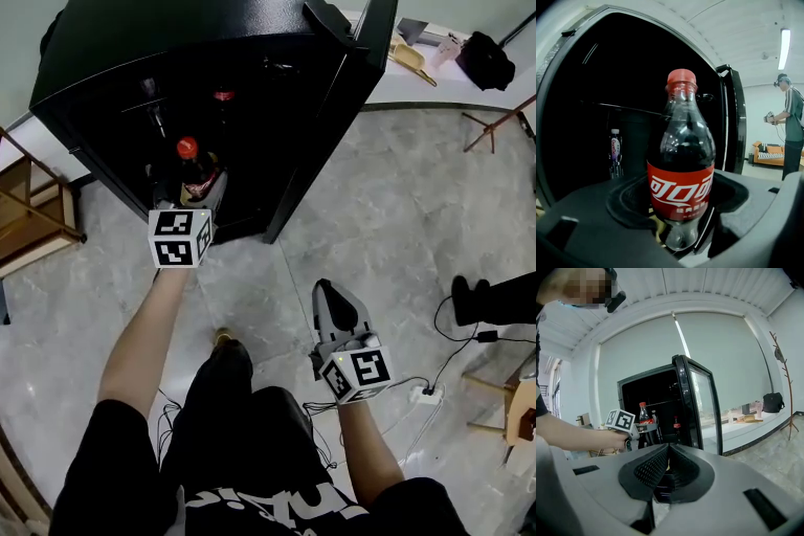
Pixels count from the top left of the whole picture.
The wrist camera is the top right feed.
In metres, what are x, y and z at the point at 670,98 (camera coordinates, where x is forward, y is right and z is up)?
(0.074, 0.000, 0.035)

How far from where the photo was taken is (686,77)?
6.4cm

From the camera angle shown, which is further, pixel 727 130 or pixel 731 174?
pixel 727 130

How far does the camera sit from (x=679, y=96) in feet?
0.222

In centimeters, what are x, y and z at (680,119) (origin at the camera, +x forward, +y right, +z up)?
(6.0, 0.8, 1.1)

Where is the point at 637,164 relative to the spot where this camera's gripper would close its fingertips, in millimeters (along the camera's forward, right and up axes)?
(259, -182, -98)

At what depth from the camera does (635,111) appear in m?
0.363

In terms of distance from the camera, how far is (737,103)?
0.163 metres

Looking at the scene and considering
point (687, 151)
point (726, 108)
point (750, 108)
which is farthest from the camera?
point (750, 108)

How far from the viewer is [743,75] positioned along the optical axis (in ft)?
5.252

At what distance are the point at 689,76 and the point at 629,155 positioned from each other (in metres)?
0.380

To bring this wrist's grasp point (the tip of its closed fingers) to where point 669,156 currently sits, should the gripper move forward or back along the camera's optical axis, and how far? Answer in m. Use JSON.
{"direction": "back", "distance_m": 0.056}

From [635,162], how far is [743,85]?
3849mm

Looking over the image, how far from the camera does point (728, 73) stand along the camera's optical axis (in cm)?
17.2

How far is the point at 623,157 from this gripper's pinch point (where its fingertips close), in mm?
322

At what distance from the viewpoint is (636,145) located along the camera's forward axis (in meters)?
0.367

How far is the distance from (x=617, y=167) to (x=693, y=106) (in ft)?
1.221

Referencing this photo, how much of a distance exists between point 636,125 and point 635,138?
0.211 ft

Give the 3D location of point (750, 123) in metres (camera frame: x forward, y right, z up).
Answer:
(1.936, 2.791, 0.375)

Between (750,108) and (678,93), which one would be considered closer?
(678,93)

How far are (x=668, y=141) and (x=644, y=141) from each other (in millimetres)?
356

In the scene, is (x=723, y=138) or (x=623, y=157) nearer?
(x=723, y=138)

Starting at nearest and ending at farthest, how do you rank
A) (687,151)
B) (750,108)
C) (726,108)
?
(687,151), (726,108), (750,108)

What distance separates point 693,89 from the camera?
7.0 cm

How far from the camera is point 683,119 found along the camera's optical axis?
0.059 meters

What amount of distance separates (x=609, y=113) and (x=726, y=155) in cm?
46.2

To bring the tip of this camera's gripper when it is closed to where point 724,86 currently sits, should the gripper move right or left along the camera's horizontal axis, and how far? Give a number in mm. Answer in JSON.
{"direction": "right", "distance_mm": 148}
